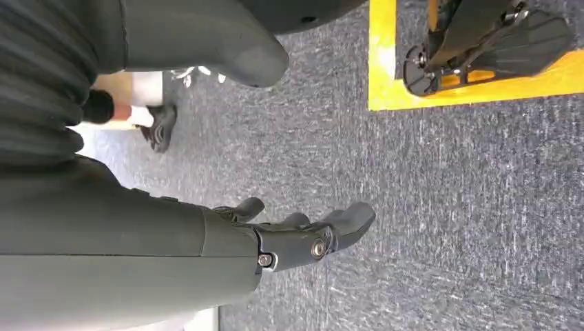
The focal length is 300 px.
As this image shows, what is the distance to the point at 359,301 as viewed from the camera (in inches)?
30.76

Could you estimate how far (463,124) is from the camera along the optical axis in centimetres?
58.7

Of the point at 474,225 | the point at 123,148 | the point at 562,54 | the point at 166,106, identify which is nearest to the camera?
the point at 562,54

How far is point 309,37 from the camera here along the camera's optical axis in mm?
861

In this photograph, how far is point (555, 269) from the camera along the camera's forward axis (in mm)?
497

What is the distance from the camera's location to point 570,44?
470 mm

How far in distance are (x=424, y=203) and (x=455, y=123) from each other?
17.8 centimetres

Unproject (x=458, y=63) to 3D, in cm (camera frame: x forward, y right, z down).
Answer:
(50.0, 28.0, -17.7)

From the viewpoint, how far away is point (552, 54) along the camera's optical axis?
1.574 ft

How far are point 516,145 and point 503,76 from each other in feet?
0.411

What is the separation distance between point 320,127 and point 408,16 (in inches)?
13.44

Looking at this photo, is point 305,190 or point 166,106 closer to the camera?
point 305,190

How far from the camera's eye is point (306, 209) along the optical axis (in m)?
0.901

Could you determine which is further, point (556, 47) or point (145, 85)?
point (145, 85)

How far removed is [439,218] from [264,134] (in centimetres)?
60.2

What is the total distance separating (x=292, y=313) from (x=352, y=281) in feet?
0.955

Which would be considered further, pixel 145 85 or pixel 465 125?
pixel 145 85

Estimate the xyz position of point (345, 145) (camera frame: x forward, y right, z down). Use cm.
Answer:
(78.8, 13.9, -5.9)

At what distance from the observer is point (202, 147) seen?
1312 mm

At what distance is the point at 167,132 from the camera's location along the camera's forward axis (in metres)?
1.509

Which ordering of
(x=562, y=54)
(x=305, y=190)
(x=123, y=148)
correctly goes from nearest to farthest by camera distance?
(x=562, y=54), (x=305, y=190), (x=123, y=148)

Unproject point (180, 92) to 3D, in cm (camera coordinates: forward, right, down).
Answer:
(143.2, -54.2, -36.4)

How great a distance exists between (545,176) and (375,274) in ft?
1.362
